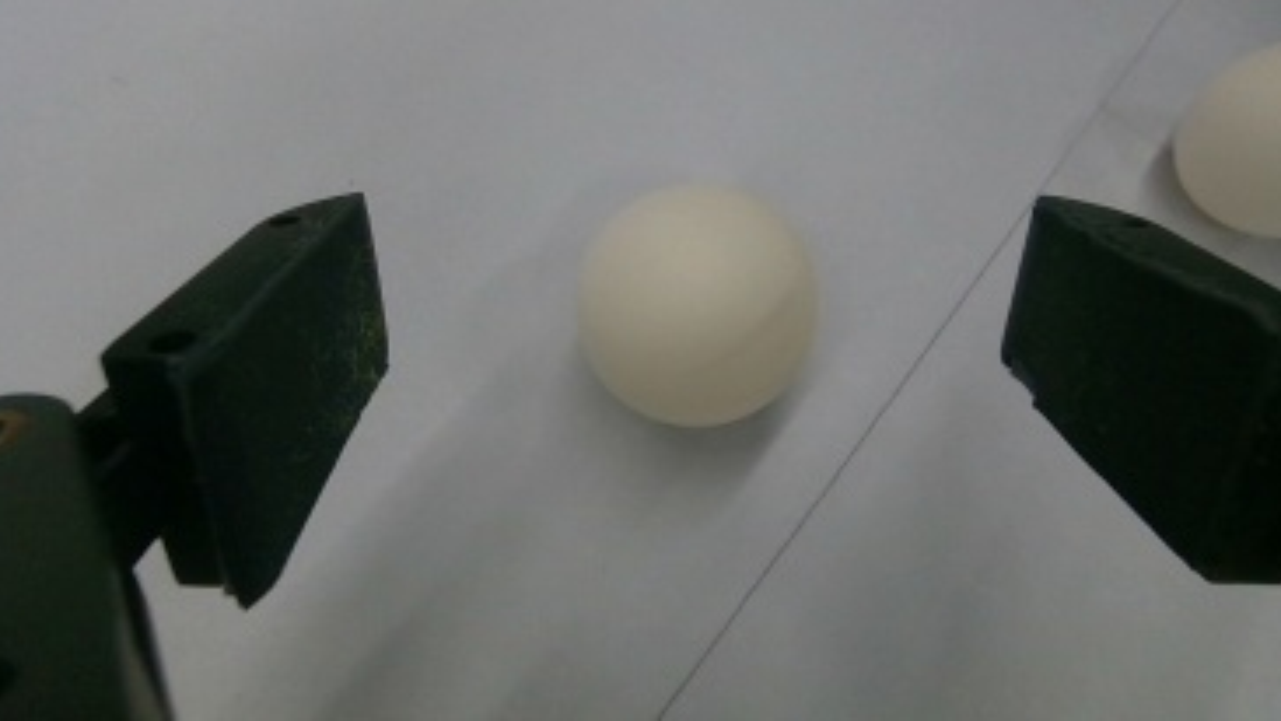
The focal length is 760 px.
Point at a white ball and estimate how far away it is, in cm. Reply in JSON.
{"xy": [694, 274], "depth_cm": 11.0}
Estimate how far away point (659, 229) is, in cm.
11.2
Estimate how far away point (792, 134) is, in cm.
16.7
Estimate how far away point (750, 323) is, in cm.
11.2
